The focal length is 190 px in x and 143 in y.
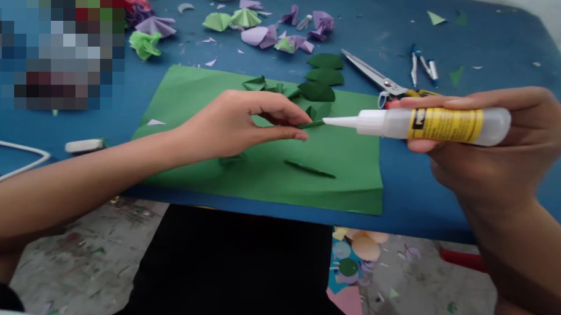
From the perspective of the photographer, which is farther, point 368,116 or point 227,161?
point 227,161

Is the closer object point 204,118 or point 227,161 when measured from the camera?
point 204,118

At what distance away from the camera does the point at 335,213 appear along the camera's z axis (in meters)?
0.227

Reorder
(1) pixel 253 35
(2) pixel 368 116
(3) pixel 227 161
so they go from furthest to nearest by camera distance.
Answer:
(1) pixel 253 35, (3) pixel 227 161, (2) pixel 368 116

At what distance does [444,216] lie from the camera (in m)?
0.238

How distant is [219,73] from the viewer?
0.820 feet

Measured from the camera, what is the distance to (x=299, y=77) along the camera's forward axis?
26.6 centimetres

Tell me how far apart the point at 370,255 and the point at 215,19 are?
116.9 cm

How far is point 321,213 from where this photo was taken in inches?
8.83

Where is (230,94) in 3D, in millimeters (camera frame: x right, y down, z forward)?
(-38, -62, 137)

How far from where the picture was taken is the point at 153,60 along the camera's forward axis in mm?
240

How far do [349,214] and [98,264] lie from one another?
121.4cm

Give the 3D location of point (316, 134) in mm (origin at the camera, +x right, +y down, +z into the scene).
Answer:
(45, -41, 250)

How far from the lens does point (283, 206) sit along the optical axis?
0.221 meters

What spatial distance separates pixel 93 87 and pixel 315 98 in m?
0.287

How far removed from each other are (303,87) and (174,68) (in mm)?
180

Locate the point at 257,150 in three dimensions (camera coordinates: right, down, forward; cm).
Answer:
(-2.9, -1.2, 23.5)

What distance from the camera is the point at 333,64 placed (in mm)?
271

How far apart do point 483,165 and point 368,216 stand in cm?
13.2

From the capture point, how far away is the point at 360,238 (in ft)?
3.079

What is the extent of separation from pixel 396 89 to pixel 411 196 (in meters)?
0.189

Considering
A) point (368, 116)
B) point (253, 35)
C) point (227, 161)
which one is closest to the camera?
point (368, 116)
